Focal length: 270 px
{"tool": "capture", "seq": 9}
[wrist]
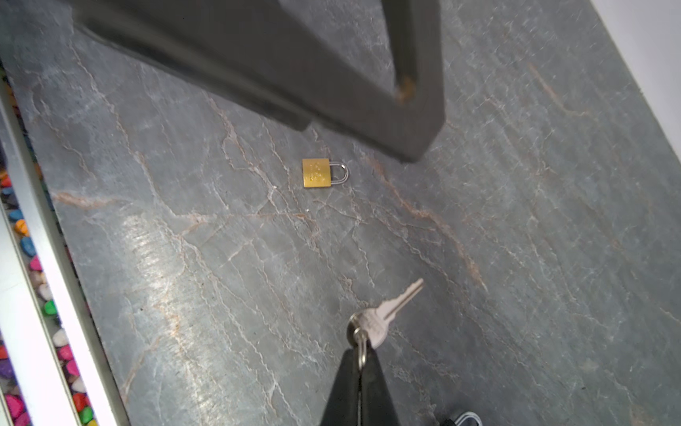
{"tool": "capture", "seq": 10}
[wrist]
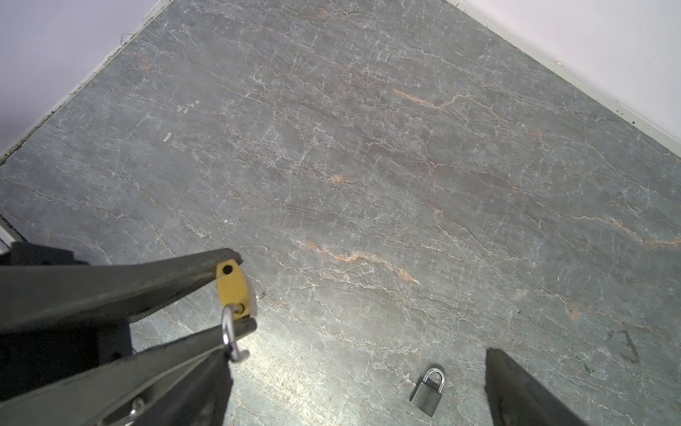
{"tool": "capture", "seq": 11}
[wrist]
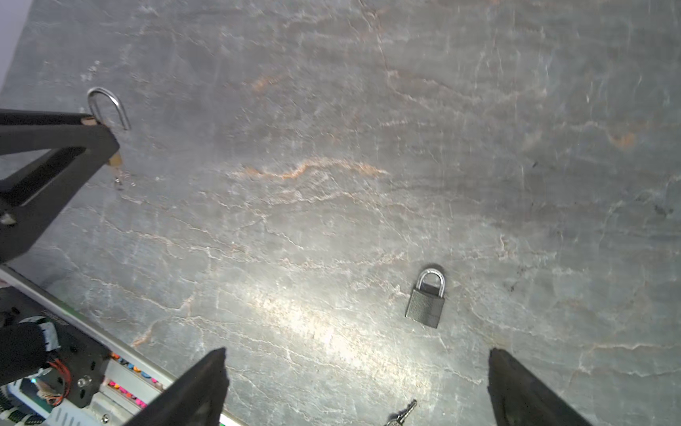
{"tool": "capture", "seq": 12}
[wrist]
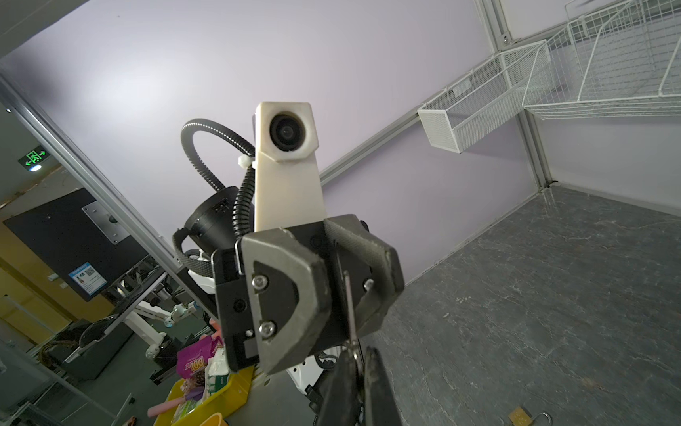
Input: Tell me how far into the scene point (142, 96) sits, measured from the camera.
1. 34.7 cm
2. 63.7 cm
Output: 2.
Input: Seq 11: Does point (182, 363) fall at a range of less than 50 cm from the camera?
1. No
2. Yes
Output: 2.
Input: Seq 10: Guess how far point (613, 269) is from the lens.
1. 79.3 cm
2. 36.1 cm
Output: 2.
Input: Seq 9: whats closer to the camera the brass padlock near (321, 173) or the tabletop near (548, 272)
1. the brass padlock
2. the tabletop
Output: 1.
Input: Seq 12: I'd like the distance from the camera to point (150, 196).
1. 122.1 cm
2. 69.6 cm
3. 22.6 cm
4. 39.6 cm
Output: 2.
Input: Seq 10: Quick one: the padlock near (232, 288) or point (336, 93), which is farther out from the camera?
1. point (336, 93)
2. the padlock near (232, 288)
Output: 1.
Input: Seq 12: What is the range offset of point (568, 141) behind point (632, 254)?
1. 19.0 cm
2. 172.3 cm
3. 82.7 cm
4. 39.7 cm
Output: 1.
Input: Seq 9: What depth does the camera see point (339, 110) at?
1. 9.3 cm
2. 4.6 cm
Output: 2.
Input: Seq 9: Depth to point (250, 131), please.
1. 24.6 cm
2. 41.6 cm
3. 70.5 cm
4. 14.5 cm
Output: 1.
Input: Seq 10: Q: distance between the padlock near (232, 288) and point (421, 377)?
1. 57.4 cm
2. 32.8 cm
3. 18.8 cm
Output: 2.
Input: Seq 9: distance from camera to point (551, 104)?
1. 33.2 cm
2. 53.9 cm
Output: 1.
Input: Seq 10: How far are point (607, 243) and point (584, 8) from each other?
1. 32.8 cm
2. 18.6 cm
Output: 1.
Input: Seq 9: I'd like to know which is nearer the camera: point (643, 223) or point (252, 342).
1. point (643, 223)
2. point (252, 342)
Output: 2.
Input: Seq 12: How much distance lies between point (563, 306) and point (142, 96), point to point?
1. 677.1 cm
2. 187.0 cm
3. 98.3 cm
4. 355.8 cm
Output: 3.
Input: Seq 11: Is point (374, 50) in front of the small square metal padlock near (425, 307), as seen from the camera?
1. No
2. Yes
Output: 1.
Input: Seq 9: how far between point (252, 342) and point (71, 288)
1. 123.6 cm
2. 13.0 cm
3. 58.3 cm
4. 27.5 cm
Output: 2.
